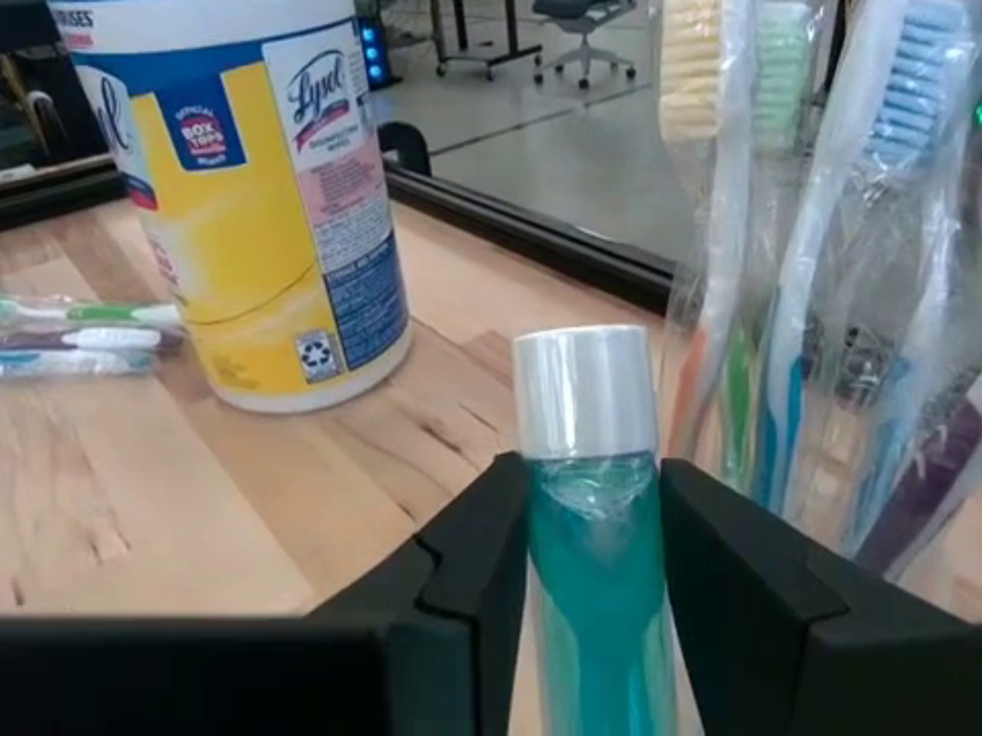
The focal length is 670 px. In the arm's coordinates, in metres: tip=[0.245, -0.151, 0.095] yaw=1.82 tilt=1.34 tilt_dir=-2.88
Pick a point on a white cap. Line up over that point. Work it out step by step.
White cap: at (586, 405)
Spot straight below the gripper: (593, 484)
Error right in the image ≈ -0.001 m
Error up in the image ≈ 0.000 m
Image right, in the arm's axes = (cos(yaw), sin(yaw)) = (cos(1.82), sin(1.82)) = (-0.247, 0.969)
Image up, in the arm's axes = (-sin(yaw), cos(yaw)) = (-0.969, -0.247)
Move = error right · image right + error up · image up = -0.001 · (-0.247, 0.969) + 0.000 · (-0.969, -0.247) = (0.000, -0.001) m
New position = tip + move = (0.245, -0.151) + (0.000, -0.001) = (0.245, -0.152) m
Length of the move = √(0.000² + (-0.001)²) = 0.001 m
Lined up to begin with (within 0.02 m)? 0.001 < 0.02, so yes
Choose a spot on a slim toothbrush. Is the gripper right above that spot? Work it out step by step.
Slim toothbrush: at (878, 135)
Spot straight below the gripper: (593, 484)
Error right in the image ≈ 0.052 m
Error up in the image ≈ 0.035 m
Image right, in the arm's axes = (cos(yaw), sin(yaw)) = (cos(1.82), sin(1.82)) = (-0.247, 0.969)
Image up, in the arm's axes = (-sin(yaw), cos(yaw)) = (-0.969, -0.247)
Move = error right · image right + error up · image up = 0.052 · (-0.247, 0.969) + 0.035 · (-0.969, -0.247) = (-0.047, 0.042) m
New position = tip + move = (0.245, -0.151) + (-0.047, 0.042) = (0.198, -0.109) m
Length of the move = √((-0.047)² + 0.042²) = 0.063 m
Lined up (within 0.02 m)? 0.063 ≥ 0.02, so no
